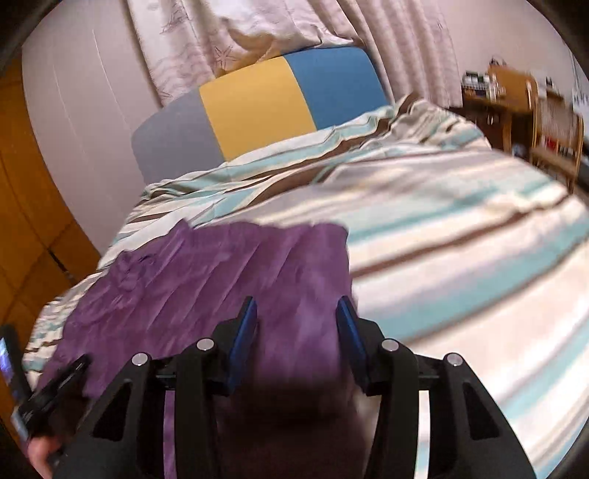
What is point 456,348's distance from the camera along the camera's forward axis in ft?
0.384

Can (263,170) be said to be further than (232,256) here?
Yes

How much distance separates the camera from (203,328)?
17.4 cm

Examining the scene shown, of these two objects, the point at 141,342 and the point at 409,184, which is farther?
the point at 409,184

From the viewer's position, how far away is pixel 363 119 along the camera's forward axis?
779 millimetres

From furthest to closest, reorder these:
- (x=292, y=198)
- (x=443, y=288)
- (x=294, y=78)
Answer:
(x=294, y=78)
(x=292, y=198)
(x=443, y=288)

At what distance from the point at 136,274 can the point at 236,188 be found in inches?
17.20

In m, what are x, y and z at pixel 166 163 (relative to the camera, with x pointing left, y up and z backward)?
(0.526, 0.344, -0.785)

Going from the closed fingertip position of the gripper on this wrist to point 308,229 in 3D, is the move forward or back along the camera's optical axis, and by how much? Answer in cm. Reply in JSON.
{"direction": "forward", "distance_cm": 10.3}

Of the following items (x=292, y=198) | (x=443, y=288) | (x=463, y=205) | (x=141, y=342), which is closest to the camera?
(x=443, y=288)

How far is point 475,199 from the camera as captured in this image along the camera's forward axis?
0.209m

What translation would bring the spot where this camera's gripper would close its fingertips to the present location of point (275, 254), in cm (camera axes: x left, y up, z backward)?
(1.8, 3.0, -8.5)

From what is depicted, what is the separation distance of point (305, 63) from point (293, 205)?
790 millimetres

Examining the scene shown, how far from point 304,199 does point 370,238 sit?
13.2 centimetres

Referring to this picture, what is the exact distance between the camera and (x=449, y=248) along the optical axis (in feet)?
0.601

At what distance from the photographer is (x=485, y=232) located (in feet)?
0.583

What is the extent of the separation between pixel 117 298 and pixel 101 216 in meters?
1.421

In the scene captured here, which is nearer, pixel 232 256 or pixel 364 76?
pixel 232 256

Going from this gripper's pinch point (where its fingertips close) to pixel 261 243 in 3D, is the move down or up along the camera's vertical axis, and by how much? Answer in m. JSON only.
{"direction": "up", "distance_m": 0.041}

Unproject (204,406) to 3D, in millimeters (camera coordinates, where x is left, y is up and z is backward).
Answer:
(25, -44, -48)

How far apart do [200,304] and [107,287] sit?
230 millimetres

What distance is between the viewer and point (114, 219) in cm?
118.1

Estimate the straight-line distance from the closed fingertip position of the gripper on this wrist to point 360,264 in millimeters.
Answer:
104

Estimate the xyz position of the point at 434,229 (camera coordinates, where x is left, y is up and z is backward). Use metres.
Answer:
(-0.150, 0.019, -0.208)

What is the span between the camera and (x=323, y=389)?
0.100 m

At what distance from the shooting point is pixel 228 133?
0.773 meters

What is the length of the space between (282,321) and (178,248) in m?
0.213
